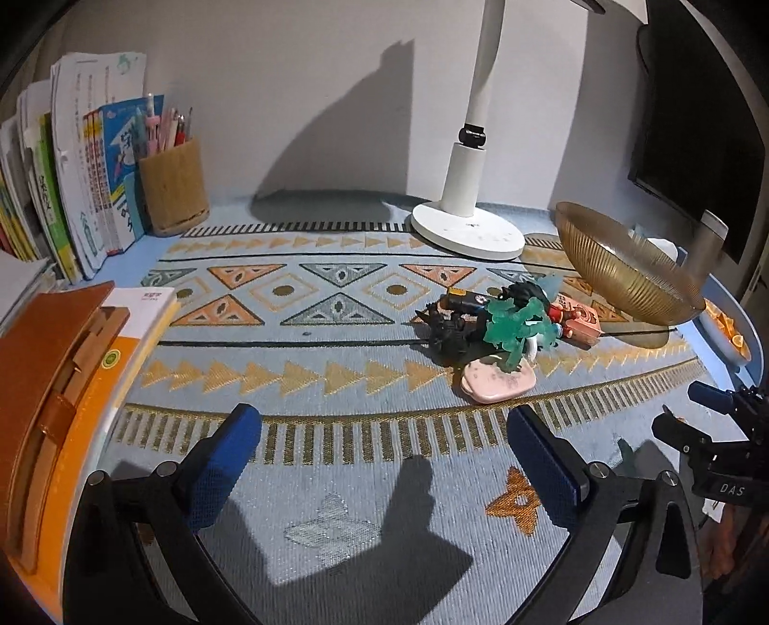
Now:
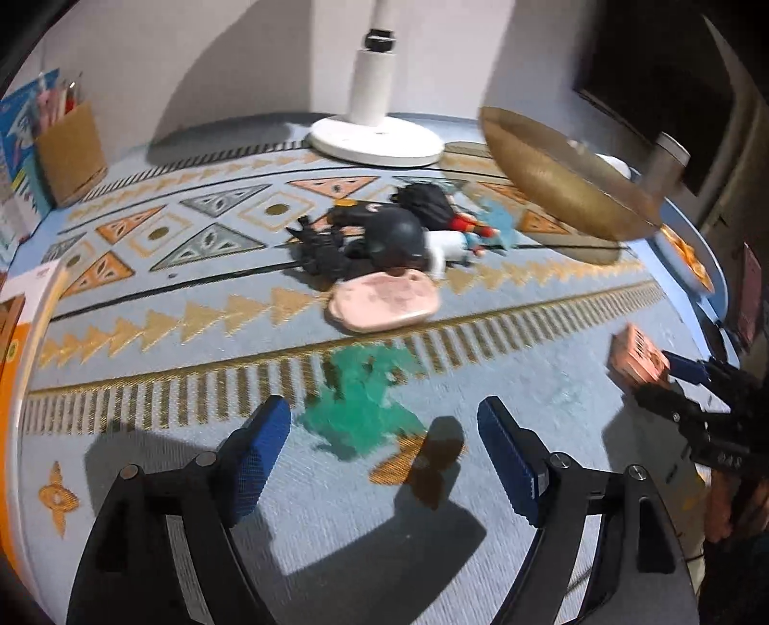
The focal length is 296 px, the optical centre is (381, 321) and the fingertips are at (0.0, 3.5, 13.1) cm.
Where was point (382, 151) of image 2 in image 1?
[476, 244]
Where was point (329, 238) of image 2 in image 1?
[452, 323]
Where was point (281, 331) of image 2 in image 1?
[416, 395]
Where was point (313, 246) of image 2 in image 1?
[441, 329]
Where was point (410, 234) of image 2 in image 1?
[518, 325]
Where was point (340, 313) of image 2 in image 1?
[471, 388]
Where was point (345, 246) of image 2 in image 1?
[464, 331]
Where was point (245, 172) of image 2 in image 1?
[360, 248]
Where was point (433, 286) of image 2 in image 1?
[531, 368]
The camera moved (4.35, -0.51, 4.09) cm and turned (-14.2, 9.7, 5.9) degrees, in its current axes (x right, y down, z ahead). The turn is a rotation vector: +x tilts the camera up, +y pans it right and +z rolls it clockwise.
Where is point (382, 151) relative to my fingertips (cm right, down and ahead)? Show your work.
In image 1: (476, 244)
Lens distortion: too large to triangulate
Depth by eye ~ 25.8 cm
Right of the camera ~ 0.2 cm
Down from the camera ~ -16.7 cm
Offset = (right, down, depth) - fingertips = (0.2, -16.7, 25.8) - (0.0, 3.5, 13.1) = (0.2, -20.2, 12.7) cm
Between the fingers? no
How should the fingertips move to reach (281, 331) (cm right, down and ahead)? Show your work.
In image 1: (416, 395)
Lens distortion: small
With the camera's turn undone = (416, 395) rotated by (14.2, -9.7, -5.9) degrees = (369, 319)
Disparity in x = 369 - 281 = 88 px
Pixels from centre = 369 - 381 = -12 px
Depth = (focal length * move right - pixels from centre * move ahead) / disparity = (296 * 4.35 - (-12) * 4.09) / 88 = (1287.6 - (-49.08)) / 88 = 1336.68 / 88 = 15.2 cm
Right of the camera ~ -5.3 cm
Down from the camera ~ 0.5 cm
Offset = (right, down, depth) - fingertips = (-5.3, 0.5, 15.2) - (0.0, 3.5, 13.1) = (-5.3, -3.0, 2.1) cm
Between the fingers? no
